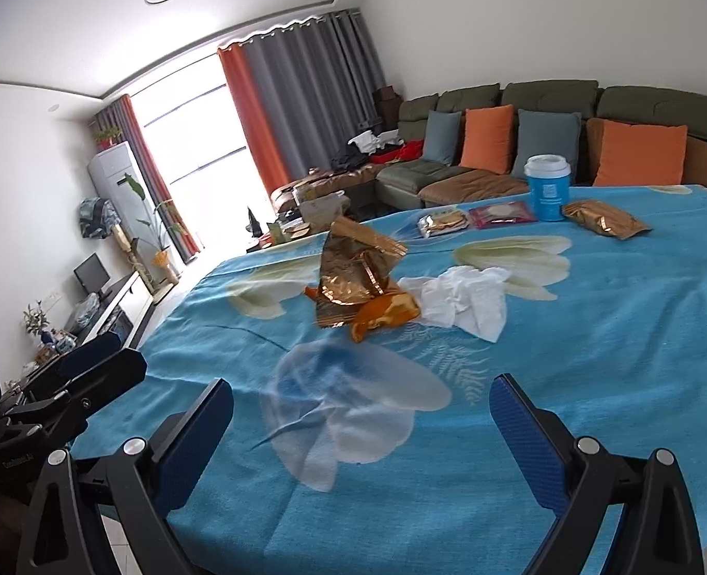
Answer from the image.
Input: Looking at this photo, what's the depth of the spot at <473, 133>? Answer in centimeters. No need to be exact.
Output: In this image, the depth of the spot at <473, 133> is roughly 166 centimeters.
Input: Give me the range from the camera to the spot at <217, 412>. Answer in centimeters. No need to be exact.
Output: Seen from the camera, the spot at <217, 412> lies at a depth of 9 centimeters.
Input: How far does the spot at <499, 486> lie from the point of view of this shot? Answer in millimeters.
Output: The spot at <499, 486> appears at a camera distance of 125 millimeters.
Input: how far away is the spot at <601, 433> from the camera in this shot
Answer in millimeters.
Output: The depth of the spot at <601, 433> is 121 millimeters.
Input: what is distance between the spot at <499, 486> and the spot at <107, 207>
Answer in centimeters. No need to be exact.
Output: Measured point to point, the spot at <499, 486> and the spot at <107, 207> are 351 centimeters apart.
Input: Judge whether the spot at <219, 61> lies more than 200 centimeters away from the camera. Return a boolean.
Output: true
